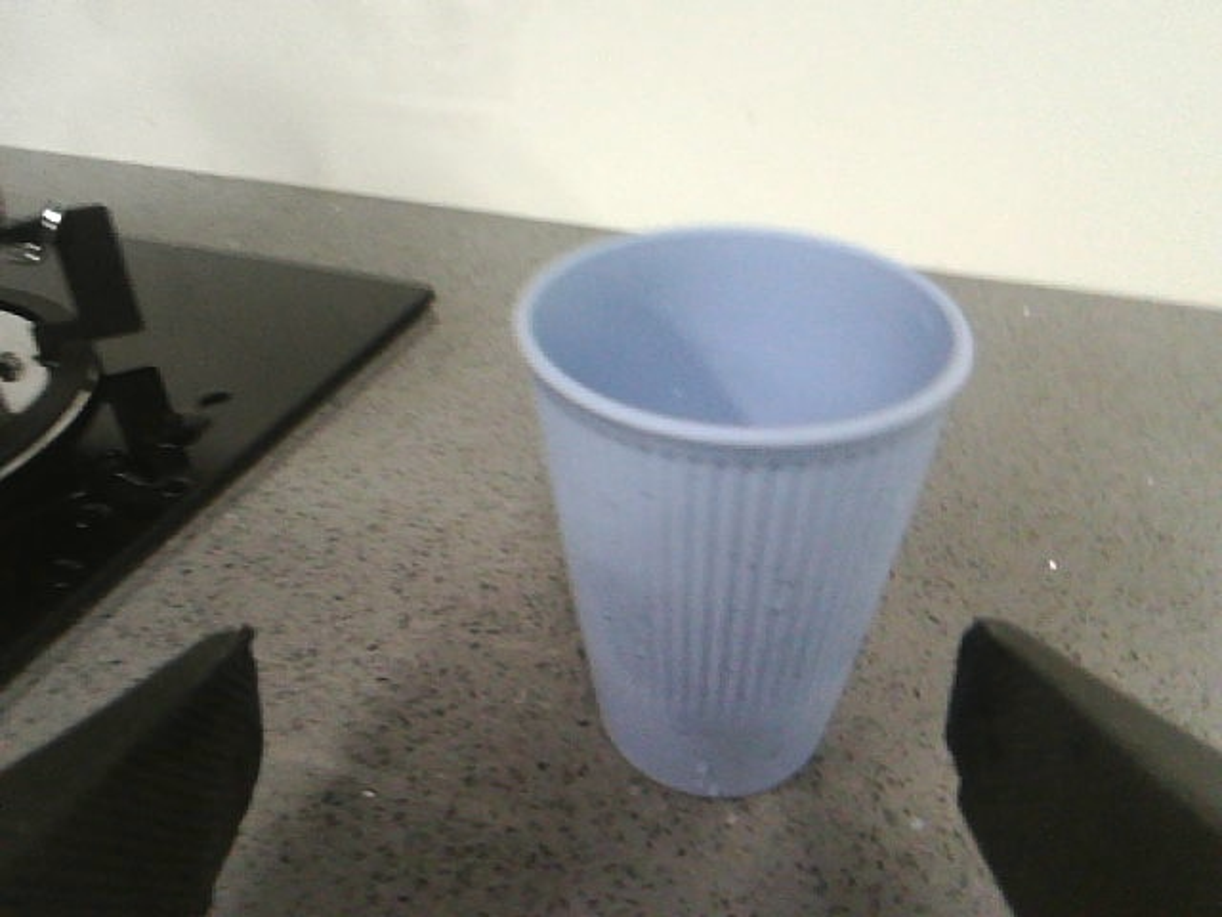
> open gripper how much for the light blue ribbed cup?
Probably around 2.8 inches.
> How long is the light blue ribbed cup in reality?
That's around 4.5 inches.
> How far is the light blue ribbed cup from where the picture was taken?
Approximately 6.0 inches.
